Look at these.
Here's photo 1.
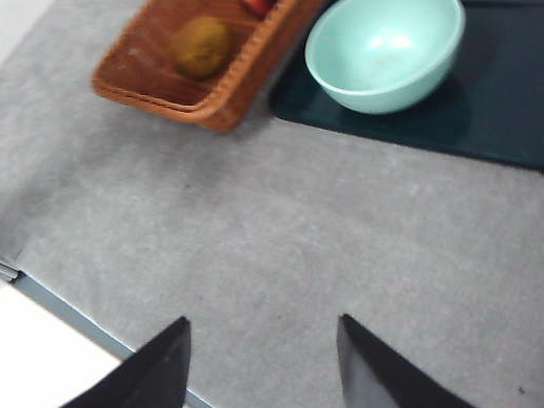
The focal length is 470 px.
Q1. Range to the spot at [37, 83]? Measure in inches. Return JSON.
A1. {"value_in": 26.4}

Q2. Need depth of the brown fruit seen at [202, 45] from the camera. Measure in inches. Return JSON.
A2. {"value_in": 19.0}

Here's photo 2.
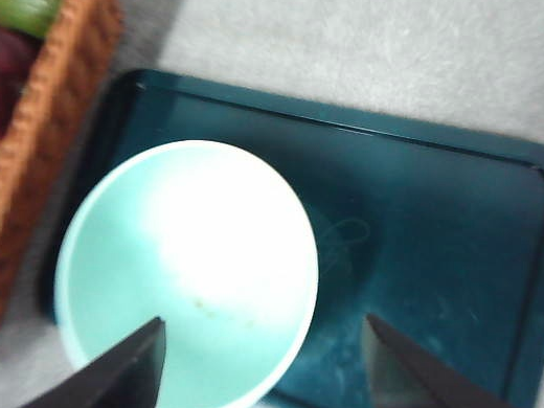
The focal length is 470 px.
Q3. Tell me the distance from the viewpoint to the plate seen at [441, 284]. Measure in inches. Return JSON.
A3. {"value_in": 8.9}

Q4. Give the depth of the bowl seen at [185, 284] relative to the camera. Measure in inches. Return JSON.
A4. {"value_in": 10.1}

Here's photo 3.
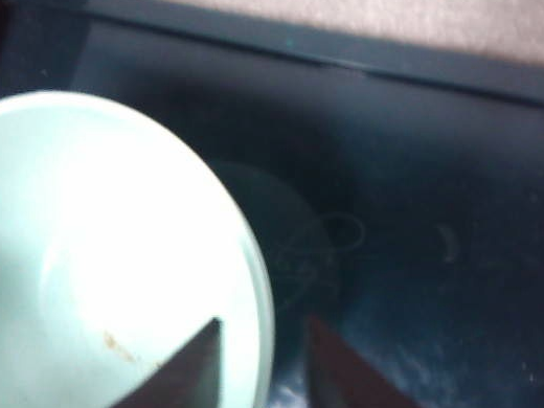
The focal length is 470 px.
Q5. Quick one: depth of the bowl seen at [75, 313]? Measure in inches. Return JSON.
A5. {"value_in": 6.4}

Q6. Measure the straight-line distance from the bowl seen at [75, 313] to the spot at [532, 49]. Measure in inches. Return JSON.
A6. {"value_in": 6.7}

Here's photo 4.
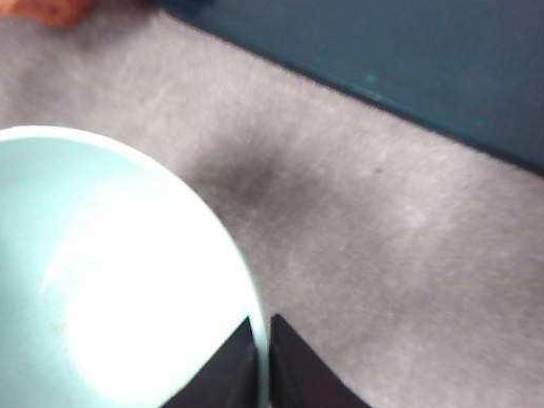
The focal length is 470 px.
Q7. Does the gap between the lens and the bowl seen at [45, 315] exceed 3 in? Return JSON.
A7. {"value": true}

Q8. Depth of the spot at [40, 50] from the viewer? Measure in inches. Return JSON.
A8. {"value_in": 9.7}

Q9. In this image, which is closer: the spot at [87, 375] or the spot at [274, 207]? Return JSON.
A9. {"value": "spot at [87, 375]"}

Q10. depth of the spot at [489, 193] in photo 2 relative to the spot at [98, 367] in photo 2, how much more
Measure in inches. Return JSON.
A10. {"value_in": 5.4}

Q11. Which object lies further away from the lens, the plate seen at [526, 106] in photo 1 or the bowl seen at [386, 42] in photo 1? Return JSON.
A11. {"value": "bowl"}

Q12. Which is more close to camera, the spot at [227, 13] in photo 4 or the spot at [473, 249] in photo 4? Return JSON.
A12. {"value": "spot at [473, 249] in photo 4"}

